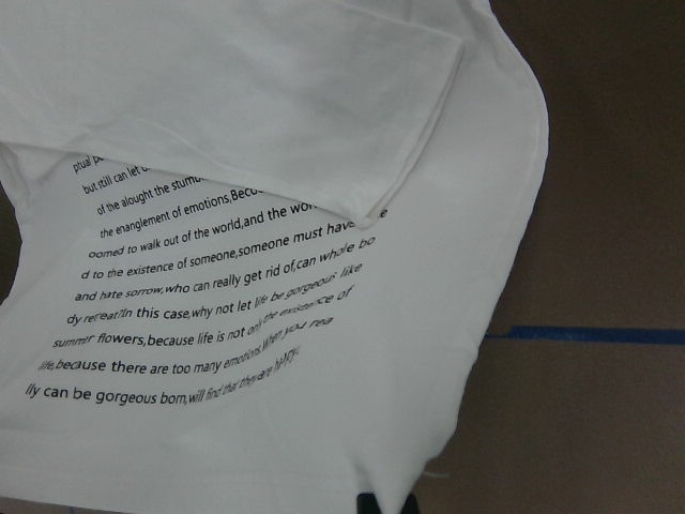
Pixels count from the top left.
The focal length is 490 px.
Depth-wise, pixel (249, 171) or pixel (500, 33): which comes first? pixel (500, 33)
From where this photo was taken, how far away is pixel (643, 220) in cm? 28.4 centimetres
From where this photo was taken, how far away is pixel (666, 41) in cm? 25.1 centimetres
